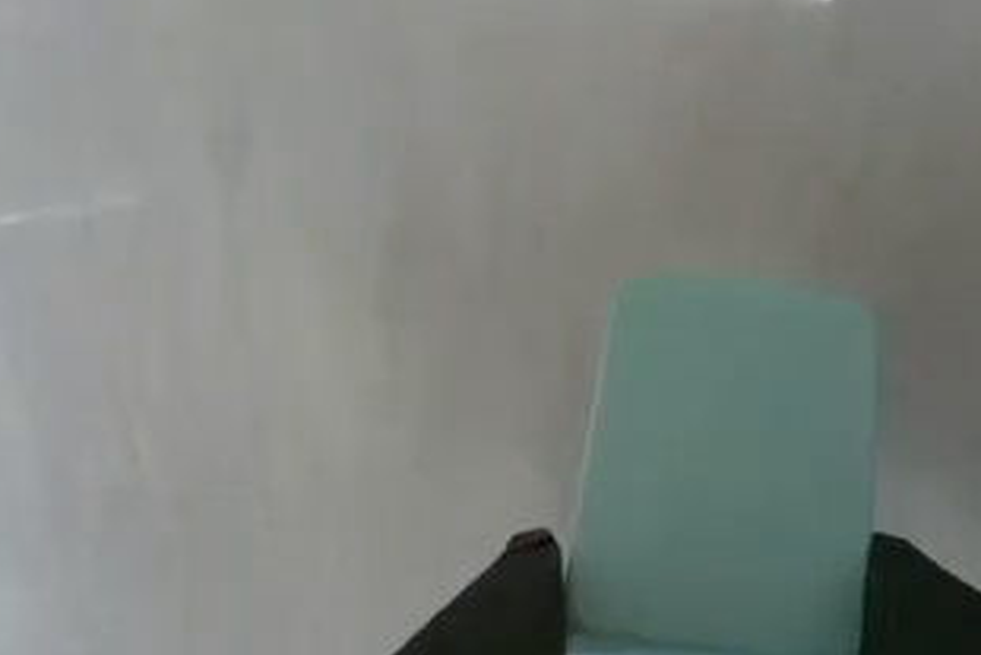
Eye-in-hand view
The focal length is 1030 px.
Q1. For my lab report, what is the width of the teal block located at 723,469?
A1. ~2.9 centimeters

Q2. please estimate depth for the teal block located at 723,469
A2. ~10.0 centimeters

